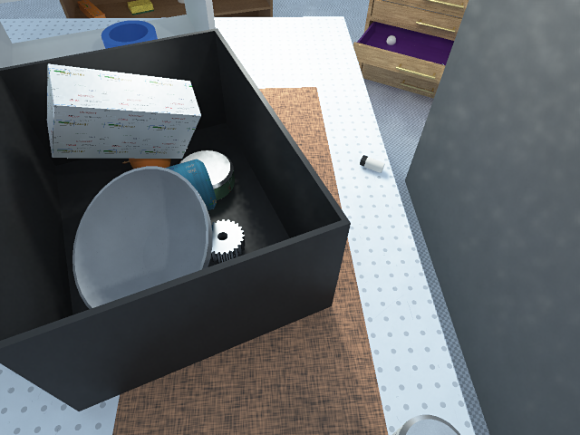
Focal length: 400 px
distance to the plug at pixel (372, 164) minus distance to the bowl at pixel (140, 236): 158 millimetres
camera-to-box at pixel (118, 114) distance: 471 millimetres
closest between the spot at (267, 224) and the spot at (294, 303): The spot at (294, 303)
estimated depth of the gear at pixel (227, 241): 522 millimetres
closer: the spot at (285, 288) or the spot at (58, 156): The spot at (285, 288)
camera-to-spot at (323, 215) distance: 404 millimetres
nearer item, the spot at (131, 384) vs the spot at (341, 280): The spot at (131, 384)
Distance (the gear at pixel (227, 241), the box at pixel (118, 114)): 203 millimetres
